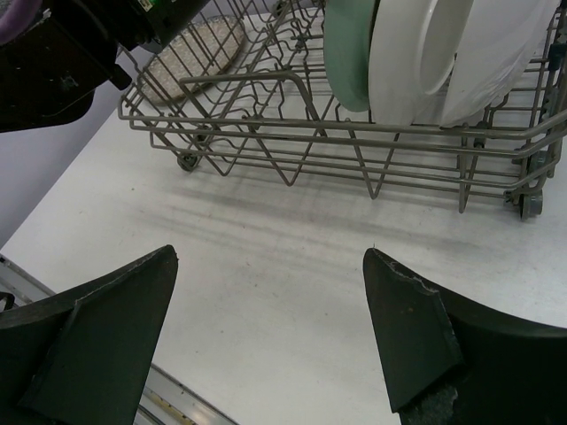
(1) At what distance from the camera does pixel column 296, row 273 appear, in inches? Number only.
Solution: 16.1
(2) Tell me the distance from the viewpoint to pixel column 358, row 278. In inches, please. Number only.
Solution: 14.8
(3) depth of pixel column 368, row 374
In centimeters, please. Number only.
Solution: 32.4
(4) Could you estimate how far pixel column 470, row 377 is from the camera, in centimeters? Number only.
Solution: 6.5
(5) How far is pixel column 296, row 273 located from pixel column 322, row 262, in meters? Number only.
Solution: 0.033
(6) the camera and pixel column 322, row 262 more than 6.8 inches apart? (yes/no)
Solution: Yes.
